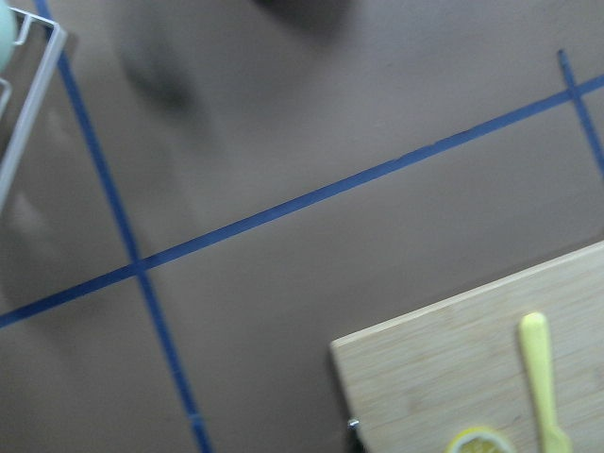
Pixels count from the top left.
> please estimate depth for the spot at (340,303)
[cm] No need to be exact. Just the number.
37
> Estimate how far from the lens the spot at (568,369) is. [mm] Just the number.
359
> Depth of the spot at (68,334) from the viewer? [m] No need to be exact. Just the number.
0.37
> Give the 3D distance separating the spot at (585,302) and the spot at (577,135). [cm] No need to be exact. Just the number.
14
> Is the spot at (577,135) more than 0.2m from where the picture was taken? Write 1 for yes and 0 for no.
1
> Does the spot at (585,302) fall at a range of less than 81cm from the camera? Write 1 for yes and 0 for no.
1
